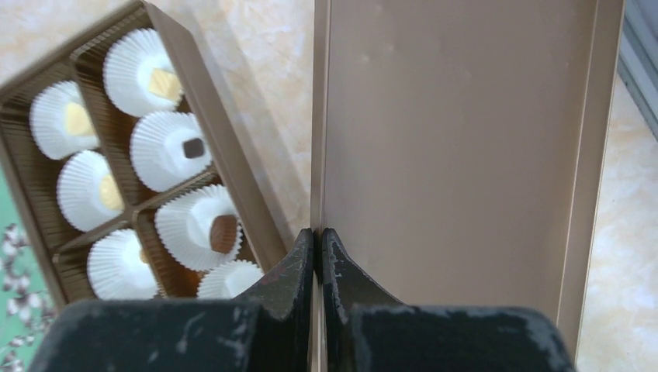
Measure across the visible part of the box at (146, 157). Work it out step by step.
Physical size ≈ 21.2 cm
Edges: (19, 211), (230, 123)
Apparent size = √((230 - 19)² + (211 - 123)²) = 229 px
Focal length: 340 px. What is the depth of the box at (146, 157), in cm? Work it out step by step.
Depth = focal length × physical size / apparent size = 340 × 21.2 / 229 = 31.5 cm
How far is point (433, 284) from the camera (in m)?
0.150
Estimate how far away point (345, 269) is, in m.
0.095
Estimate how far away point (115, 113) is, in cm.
31.9
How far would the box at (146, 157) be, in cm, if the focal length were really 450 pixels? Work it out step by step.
Depth = focal length × physical size / apparent size = 450 × 21.2 / 229 = 41.7 cm
